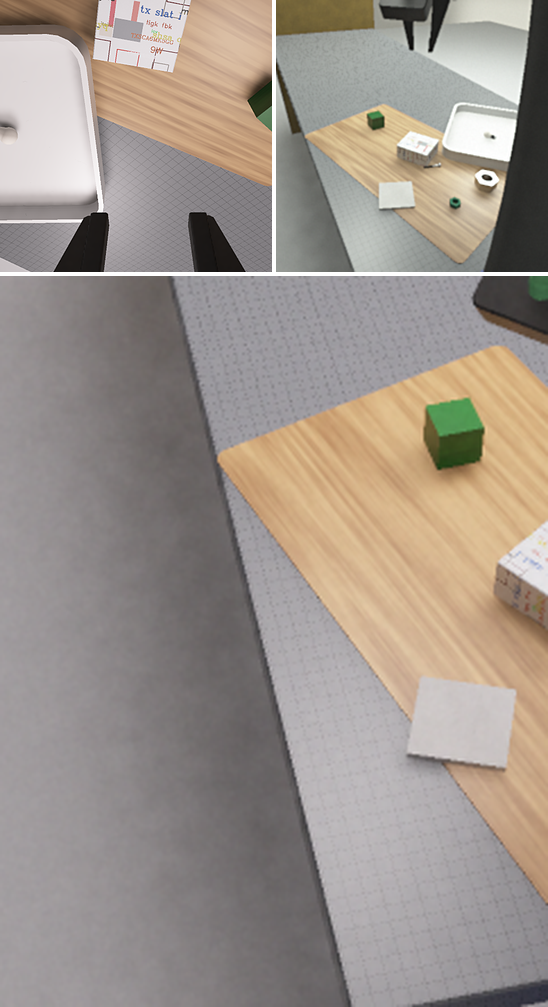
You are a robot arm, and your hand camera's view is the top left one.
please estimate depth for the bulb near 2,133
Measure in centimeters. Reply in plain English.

The bulb near 2,133 lies at roughly 36.0 cm from the camera.

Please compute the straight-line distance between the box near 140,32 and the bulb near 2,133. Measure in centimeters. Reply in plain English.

Going straight from the box near 140,32 to the bulb near 2,133 covers 19.1 cm.

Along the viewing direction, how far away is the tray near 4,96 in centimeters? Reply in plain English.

In this image, the depth of the tray near 4,96 is roughly 35.1 cm.

